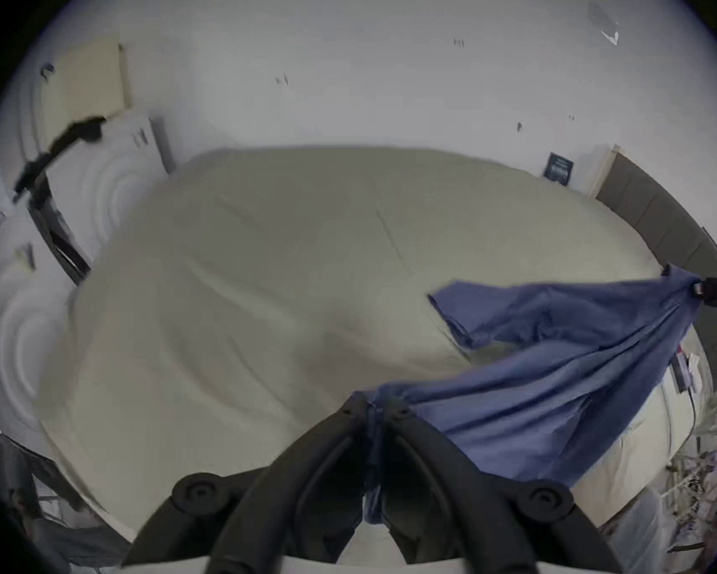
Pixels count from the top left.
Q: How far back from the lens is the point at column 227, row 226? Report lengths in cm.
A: The camera is separated from the point at column 227, row 226 by 45.8 cm.
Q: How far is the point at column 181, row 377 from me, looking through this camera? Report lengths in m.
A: In camera coordinates, the point at column 181, row 377 has a depth of 0.256 m.
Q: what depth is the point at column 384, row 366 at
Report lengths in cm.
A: Measured from the camera, the point at column 384, row 366 is 27.4 cm away.
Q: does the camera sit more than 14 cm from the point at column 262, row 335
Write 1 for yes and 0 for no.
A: 1
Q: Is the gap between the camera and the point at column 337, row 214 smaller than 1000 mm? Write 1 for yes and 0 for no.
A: 1
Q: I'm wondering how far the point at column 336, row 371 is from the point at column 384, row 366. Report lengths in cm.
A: The vector from the point at column 384, row 366 to the point at column 336, row 371 has a length of 5.8 cm.
